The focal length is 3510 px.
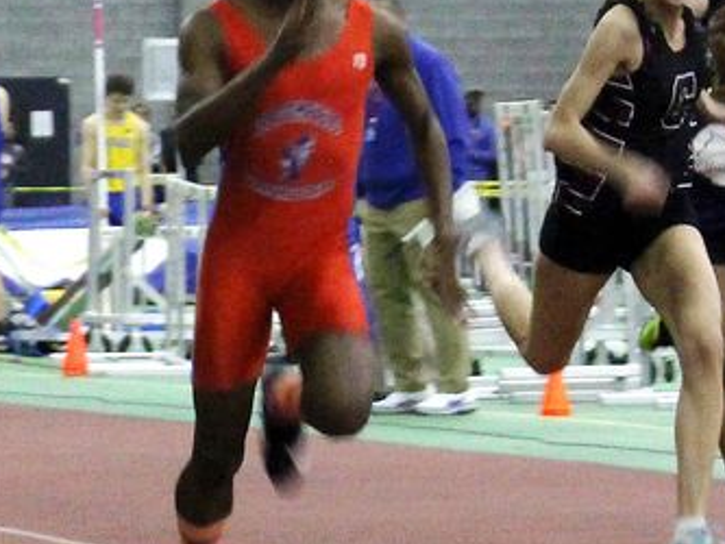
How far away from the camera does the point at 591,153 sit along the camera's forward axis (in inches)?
432

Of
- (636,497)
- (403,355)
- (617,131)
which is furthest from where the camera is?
(403,355)

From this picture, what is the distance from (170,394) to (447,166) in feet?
38.0

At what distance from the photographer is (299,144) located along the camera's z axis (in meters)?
8.78

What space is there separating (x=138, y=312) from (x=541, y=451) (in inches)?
332

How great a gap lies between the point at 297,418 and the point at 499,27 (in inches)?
1287

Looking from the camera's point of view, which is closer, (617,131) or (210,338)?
(210,338)

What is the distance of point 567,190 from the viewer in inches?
448

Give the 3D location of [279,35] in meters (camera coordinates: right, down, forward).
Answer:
(-0.20, -0.56, 8.38)

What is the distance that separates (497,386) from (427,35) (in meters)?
21.4

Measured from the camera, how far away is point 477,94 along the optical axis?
37.4 m

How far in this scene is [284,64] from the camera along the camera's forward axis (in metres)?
8.40

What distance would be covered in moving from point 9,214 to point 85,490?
16.3m

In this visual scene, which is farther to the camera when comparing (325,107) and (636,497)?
(636,497)

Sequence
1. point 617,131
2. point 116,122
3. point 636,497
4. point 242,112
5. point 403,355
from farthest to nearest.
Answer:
point 116,122 > point 403,355 > point 636,497 > point 617,131 > point 242,112

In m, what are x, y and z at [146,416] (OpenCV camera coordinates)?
(-1.17, 0.78, 19.00)

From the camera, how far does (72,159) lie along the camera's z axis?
40105 millimetres

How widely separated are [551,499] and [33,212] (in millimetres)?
17269

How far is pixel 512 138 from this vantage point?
21.4m

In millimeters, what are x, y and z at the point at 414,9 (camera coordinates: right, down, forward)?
(615, -3089, 41275)

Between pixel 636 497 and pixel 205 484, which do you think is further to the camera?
pixel 636 497

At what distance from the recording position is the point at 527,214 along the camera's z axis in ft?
68.4

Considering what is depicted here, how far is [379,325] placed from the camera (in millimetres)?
18204
